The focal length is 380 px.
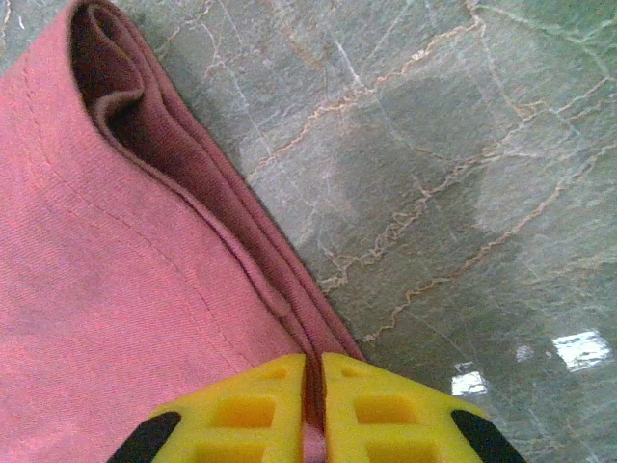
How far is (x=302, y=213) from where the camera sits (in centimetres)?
9.0

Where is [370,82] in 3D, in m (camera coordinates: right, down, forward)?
(0.012, -0.031, 0.079)

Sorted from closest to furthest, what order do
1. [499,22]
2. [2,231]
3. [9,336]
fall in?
1. [499,22]
2. [2,231]
3. [9,336]

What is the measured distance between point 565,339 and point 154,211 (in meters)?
0.10

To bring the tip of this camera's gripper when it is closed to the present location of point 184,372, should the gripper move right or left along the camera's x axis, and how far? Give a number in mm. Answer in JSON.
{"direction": "left", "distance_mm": 38}

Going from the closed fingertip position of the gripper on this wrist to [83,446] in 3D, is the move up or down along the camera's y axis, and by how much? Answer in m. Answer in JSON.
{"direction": "down", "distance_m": 0.041}

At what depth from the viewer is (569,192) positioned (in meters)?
0.07

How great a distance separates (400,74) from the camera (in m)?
0.08

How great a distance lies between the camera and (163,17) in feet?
0.28

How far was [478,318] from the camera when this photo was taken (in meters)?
0.09

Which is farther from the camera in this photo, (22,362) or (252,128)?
(22,362)

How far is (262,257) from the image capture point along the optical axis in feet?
0.31

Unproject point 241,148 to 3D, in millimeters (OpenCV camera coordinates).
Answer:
(-17, -19, 90)

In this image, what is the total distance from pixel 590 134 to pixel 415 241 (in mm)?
39

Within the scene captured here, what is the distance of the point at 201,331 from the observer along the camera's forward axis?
0.336 feet

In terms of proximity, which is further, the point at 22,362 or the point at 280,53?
the point at 22,362

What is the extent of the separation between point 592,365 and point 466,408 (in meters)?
0.04

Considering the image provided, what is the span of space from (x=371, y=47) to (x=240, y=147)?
0.04 meters

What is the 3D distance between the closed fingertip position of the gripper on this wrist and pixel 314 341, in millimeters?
7

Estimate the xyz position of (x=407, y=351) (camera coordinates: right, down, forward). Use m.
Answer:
(0.023, 0.030, 0.092)

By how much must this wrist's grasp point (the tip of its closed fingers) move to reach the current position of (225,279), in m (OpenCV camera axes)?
(-0.022, -0.022, 0.002)

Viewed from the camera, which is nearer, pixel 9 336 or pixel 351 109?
pixel 351 109

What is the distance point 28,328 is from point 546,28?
16.2 centimetres

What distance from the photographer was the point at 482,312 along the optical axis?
8.5 centimetres

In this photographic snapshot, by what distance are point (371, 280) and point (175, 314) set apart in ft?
0.18

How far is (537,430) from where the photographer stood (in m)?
0.09

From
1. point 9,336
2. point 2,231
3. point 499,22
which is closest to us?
point 499,22
